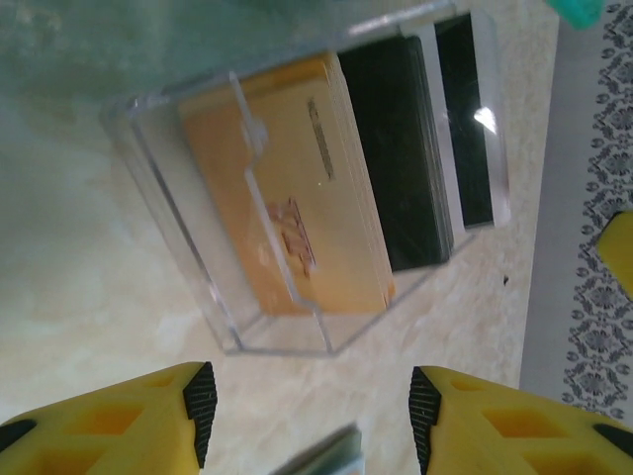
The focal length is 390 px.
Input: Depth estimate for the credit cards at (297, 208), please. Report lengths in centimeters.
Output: 13.5 centimetres
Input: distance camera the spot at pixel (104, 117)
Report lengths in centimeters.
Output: 12.2 centimetres
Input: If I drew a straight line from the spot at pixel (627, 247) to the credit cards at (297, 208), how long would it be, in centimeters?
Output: 10.7 centimetres
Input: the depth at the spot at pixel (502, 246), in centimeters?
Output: 41.1 centimetres
